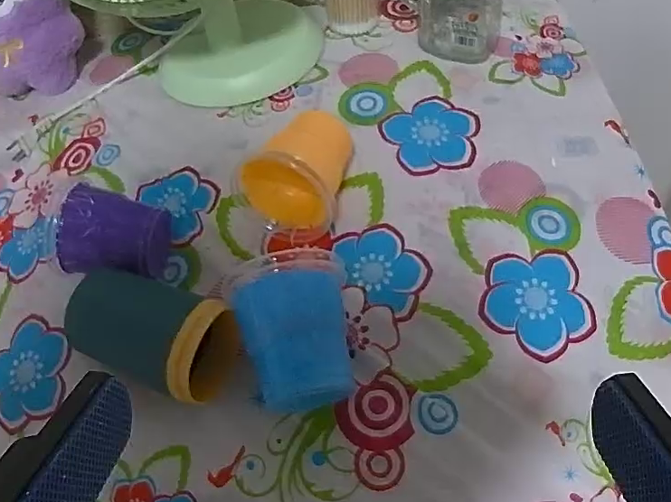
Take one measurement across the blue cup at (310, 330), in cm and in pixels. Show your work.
Actual span ≈ 6.1 cm
Endpoints: (246, 350), (347, 320)
Span in the image = sqrt((347 - 246)^2 + (350 - 320)^2) = 105 px
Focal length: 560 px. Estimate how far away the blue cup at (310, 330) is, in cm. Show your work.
Depth = focal length * actual span / span in the image = 560 * 6.1 / 105 = 32.5 cm
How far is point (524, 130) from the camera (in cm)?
46.8
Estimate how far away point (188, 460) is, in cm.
31.5
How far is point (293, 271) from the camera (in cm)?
31.7
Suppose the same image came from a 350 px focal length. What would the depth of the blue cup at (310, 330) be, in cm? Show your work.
Depth = focal length * actual span / span in the image = 350 * 6.1 / 105 = 20.3 cm
